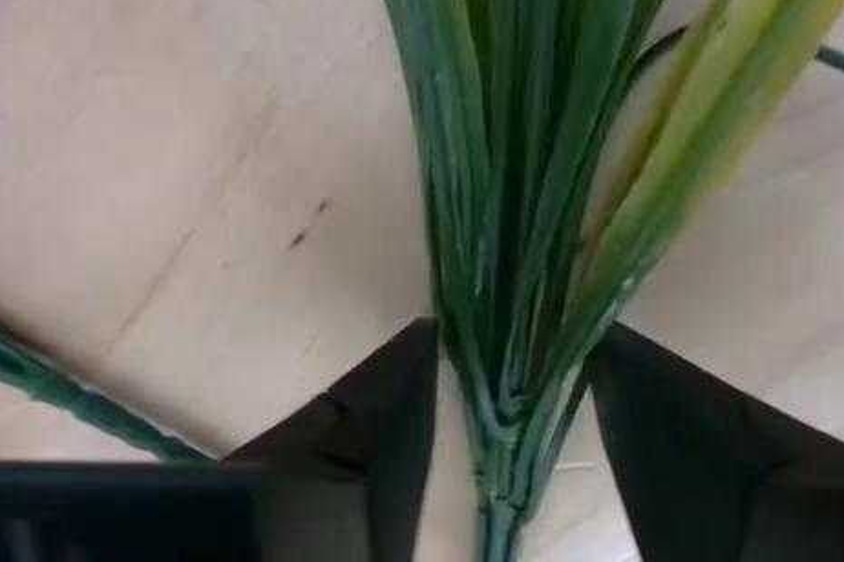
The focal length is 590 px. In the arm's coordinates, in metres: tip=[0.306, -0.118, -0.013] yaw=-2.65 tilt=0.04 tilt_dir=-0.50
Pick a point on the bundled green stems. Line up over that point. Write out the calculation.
Bundled green stems: at (510, 272)
Spot straight below the gripper: (496, 342)
Offset right in the image ~ 0.002 m
Offset up in the image ~ 0.018 m
Image right, in the arm's axes = (cos(yaw), sin(yaw)) = (cos(-2.65), sin(-2.65)) = (-0.882, -0.472)
Image up, in the arm's axes = (-sin(yaw), cos(yaw)) = (0.472, -0.882)
Move = offset right * image right + offset up * image up = 0.002 * (-0.882, -0.472) + 0.018 * (0.472, -0.882) = (0.007, -0.017) m
Goal = tip + move = (0.306, -0.118) + (0.007, -0.017) = (0.313, -0.135) m
Length of the move = sqrt(0.007**2 + (-0.017)**2) = 0.018 m
Lined up to begin with (within 0.02 m)? 0.018 < 0.02, so yes
